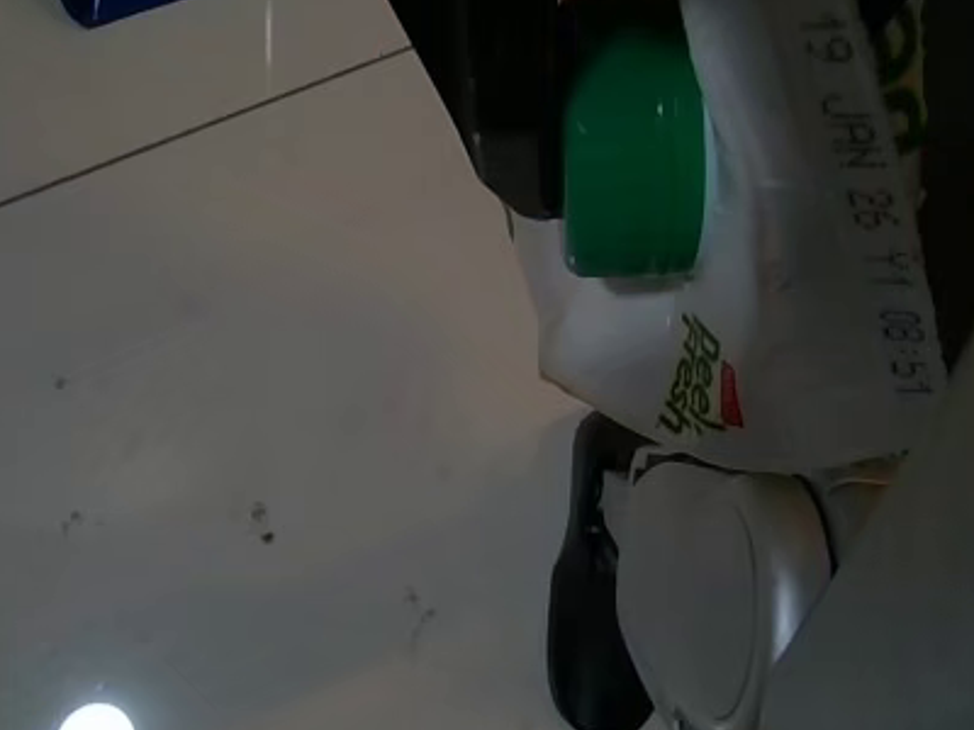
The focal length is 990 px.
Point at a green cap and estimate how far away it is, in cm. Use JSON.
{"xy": [639, 135], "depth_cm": 8.2}
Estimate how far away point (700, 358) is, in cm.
10.0
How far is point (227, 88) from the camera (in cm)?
60.5
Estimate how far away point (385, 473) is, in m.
0.572
